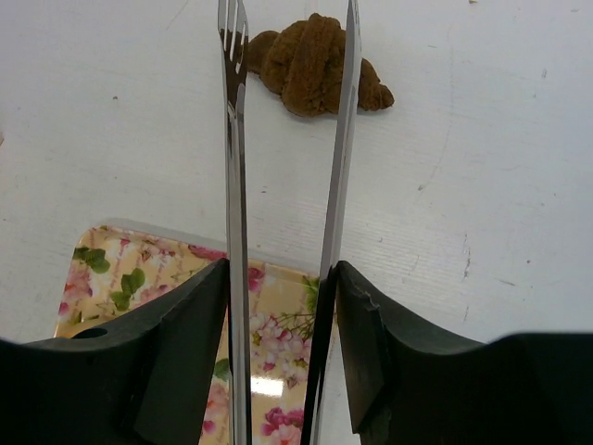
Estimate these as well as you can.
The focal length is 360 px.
In this image, the depth of the dark brown bread at 316,65 is roughly 24.6cm.
Measured point to point, the dark brown bread at 316,65 and the white table at 482,186 are 15.6cm apart.
The spot at pixel 94,154 lies at roughly 30.6cm from the camera.
